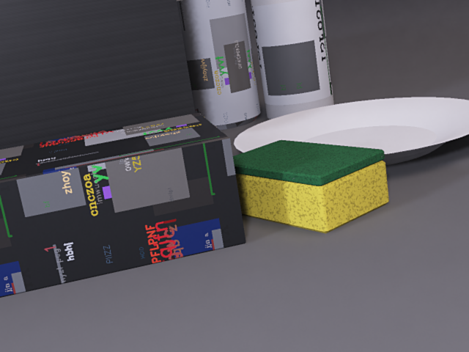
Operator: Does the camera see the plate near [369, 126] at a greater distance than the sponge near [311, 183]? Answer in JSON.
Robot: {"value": true}
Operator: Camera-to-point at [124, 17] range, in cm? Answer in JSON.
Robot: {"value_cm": 53.0}
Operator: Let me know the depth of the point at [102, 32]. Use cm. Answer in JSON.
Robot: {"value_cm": 52.6}
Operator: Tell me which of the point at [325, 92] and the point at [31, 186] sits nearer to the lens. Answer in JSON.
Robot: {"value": "point at [31, 186]"}
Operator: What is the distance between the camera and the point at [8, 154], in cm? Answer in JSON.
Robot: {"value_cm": 42.8}
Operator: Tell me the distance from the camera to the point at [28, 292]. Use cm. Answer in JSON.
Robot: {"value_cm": 37.6}
